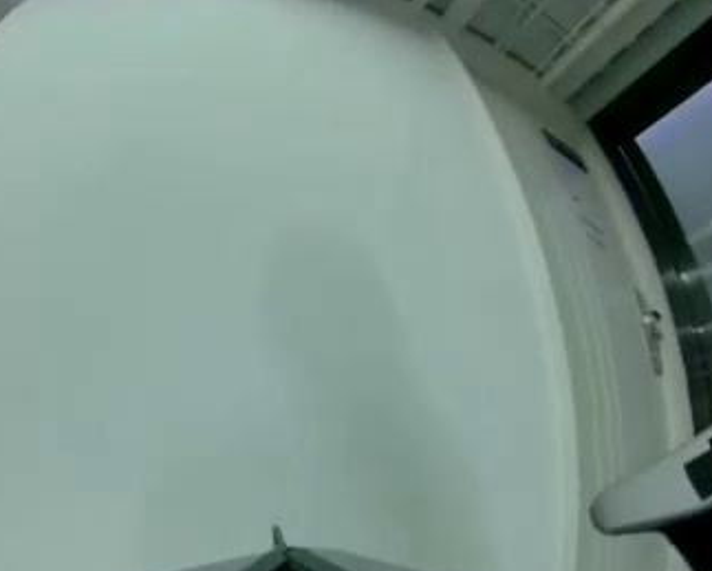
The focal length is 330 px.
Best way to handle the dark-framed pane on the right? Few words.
Avoid bumping it; may be glass.

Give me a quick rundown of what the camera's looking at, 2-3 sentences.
A plain, pale flat surface fills most of the view, with a soft shadow on it. Along the right there's a light panel with a metal fitting that looks like a handle, next to a dark-framed pane. Part of the ceiling shows at the top right, and a dark pointed part pokes in at the bottom edge.

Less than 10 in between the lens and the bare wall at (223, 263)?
Nope.

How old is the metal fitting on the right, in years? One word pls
Unknown

